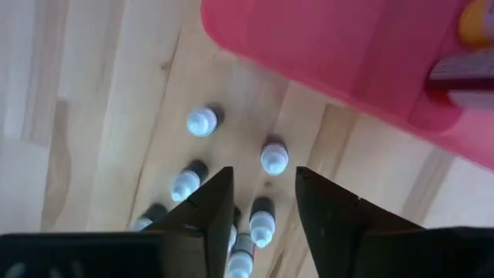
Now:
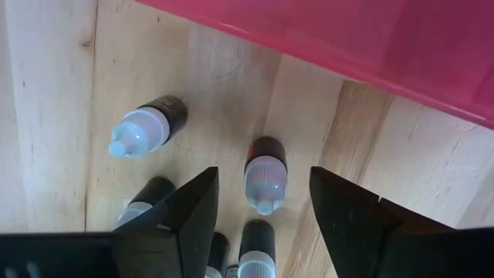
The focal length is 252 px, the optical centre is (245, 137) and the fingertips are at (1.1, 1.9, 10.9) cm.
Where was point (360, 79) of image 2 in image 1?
[340, 101]
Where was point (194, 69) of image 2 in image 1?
[232, 90]
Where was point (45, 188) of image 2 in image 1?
[113, 163]
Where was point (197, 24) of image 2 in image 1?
[238, 62]
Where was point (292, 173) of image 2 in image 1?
[290, 162]
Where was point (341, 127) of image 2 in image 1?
[324, 134]
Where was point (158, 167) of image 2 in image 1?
[197, 152]
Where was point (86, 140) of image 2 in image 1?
[150, 130]
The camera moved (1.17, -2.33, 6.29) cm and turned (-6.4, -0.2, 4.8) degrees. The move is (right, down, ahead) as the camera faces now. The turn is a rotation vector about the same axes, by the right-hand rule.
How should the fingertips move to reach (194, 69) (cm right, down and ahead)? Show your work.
In image 1: (232, 90)
Lens distortion: small
With the camera's turn undone = (232, 90) rotated by (6.4, 0.2, -4.8) degrees = (227, 61)
Disparity in x = 227 - 194 = 33 px
Pixels from centre = 227 - 245 = -18 px
Depth = (focal length · move right - pixels from centre · move ahead) / disparity = (252 · 1.17 - (-18) · 6.29) / 33 = (294.84 - (-113.22)) / 33 = 408.06 / 33 = 12.4 cm
Right of the camera = (x - centre x) · depth / focal length = (194 - 245) · 12.4 / 252 = -2.5 cm
Down from the camera = (y - centre y) · depth / focal length = (69 - 137) · 12.4 / 252 = -3.3 cm
From the fingertips = (right, down, depth) - fingertips = (-2.5, -3.3, 12.4) - (1.1, 1.9, 10.9) = (-3.6, -5.2, 1.5) cm
Would the fingertips close on that exact spot? no
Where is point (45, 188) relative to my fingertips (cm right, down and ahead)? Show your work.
In image 1: (113, 163)
Lens distortion: small
With the camera's turn undone = (113, 163) rotated by (6.4, 0.2, -4.8) degrees = (117, 146)
Disparity in x = 117 - 45 = 72 px
Pixels from centre = 117 - 245 = -128 px
Depth = (focal length · move right - pixels from centre · move ahead) / disparity = (252 · 1.17 - (-128) · 6.29) / 72 = (294.84 - (-805.12)) / 72 = 1099.96 / 72 = 15.3 cm
Right of the camera ≈ -12.3 cm
Down from the camera ≈ 3.1 cm
From the fingertips = (right, down, depth) - fingertips = (-12.3, 3.1, 15.3) - (1.1, 1.9, 10.9) = (-13.4, 1.2, 4.4) cm
Would the fingertips close on that exact spot? no
